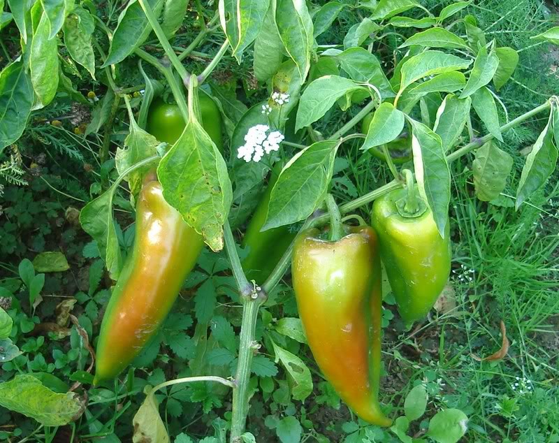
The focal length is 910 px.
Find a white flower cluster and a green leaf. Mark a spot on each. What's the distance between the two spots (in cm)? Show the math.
White flower cluster: at (259, 143), depth ≈ 66.6 cm
Green leaf: at (198, 182), depth ≈ 59.3 cm
Difference in the image plane ≈ 5.0 cm
Depth difference = 66.6 - 59.3 = 7.3 cm
Total distance = √(difference in the image plane² + depth difference²) = √(5.0² + 7.3²) = 8.8 cm
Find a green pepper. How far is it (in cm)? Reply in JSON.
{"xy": [343, 312], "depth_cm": 66.9}
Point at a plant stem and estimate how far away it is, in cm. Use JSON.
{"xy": [244, 365], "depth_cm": 68.2}
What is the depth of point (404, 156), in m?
0.715
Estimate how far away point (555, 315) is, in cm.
93.4
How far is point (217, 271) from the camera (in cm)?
78.2
